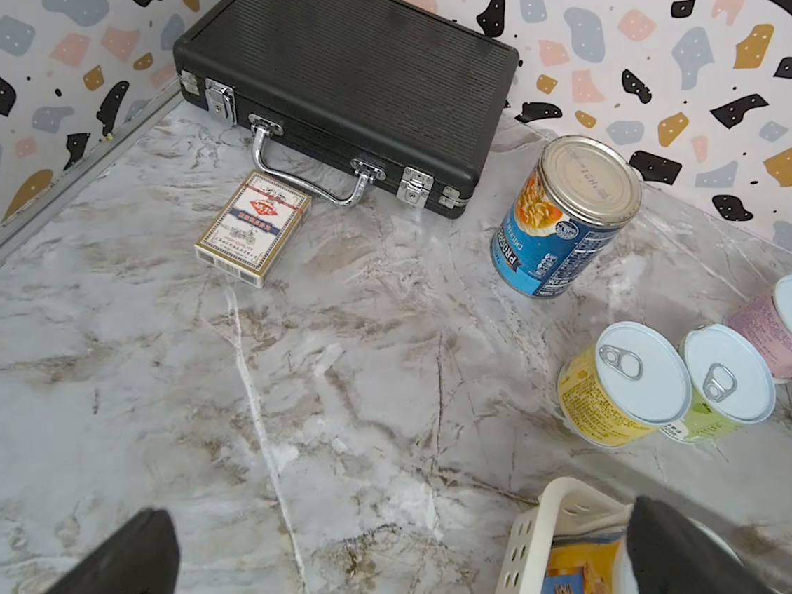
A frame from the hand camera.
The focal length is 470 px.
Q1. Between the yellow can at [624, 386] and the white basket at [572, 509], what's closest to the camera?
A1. Between the yellow can at [624, 386] and the white basket at [572, 509], the one more in the foreground is the white basket.

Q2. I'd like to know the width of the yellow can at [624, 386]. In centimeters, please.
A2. For the yellow can at [624, 386], the width is 9.5 cm.

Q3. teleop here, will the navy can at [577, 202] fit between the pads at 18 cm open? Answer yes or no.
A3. yes

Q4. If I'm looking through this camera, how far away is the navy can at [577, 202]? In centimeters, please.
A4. From where the picture was taken, the navy can at [577, 202] is about 35.1 cm away.

